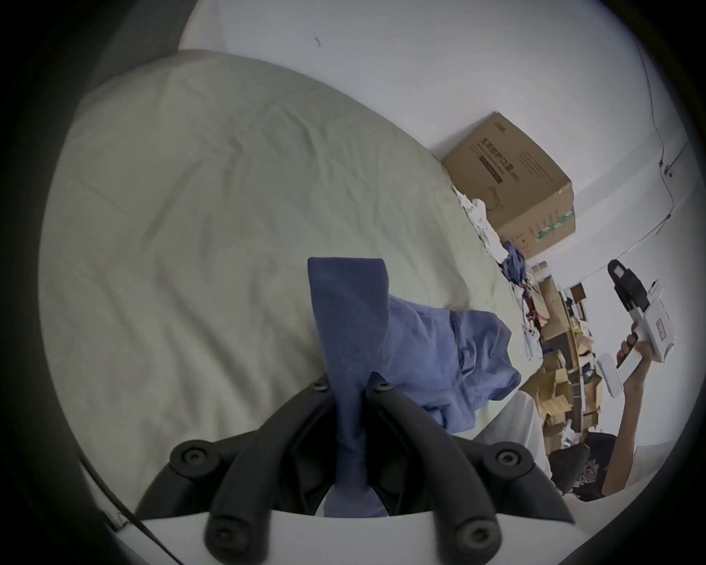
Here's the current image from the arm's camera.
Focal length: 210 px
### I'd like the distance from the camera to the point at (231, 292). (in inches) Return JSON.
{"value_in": 6.6}

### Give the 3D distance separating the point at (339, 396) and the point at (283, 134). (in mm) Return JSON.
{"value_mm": 404}

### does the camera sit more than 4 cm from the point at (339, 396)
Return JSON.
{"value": true}

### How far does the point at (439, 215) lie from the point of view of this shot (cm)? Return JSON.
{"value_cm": 53.5}

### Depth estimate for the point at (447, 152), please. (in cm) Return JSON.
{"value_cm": 102.6}

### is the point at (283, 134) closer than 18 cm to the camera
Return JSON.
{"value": false}

